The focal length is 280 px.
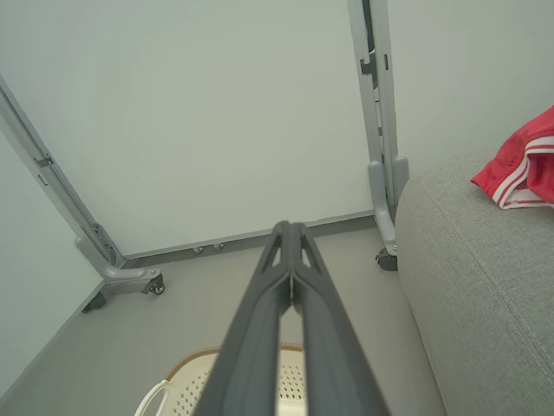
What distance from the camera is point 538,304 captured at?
22.8 cm

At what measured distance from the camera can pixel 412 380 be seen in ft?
1.719

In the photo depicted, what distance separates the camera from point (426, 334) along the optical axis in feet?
1.355

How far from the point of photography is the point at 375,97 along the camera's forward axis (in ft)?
2.560

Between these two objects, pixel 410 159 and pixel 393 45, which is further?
pixel 410 159

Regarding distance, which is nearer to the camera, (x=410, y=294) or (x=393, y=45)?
(x=410, y=294)

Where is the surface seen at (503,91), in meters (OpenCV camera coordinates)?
(0.587, -0.304, 0.719)

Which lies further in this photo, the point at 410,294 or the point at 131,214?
the point at 131,214

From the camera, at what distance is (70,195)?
3.330 ft

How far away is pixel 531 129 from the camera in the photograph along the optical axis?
0.295 m

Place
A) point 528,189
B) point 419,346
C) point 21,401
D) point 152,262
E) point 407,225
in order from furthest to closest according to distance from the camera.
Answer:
point 152,262
point 21,401
point 419,346
point 407,225
point 528,189

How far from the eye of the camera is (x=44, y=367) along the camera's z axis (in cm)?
85.3

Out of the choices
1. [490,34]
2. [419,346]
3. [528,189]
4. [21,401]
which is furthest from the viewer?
[21,401]

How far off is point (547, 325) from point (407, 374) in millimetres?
406

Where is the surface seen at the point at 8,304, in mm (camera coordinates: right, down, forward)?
(-713, 253, 711)

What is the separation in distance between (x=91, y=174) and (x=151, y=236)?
0.969ft

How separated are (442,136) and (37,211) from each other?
1.217 metres

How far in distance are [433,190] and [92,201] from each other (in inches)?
43.75

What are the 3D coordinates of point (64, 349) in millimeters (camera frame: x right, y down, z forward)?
(-713, 472, 897)

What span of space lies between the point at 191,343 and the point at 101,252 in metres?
0.574

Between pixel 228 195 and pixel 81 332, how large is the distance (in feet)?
2.337

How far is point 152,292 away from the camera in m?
1.038

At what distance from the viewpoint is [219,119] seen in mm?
850
